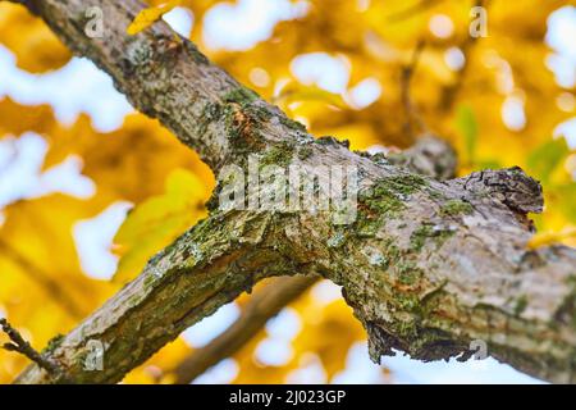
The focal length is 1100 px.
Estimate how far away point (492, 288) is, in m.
0.503
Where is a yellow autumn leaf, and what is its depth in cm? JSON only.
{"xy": [159, 222], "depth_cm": 74.1}
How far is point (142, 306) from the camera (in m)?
0.649
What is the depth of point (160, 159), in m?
0.976
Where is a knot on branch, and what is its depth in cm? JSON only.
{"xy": [508, 188], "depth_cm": 57.2}
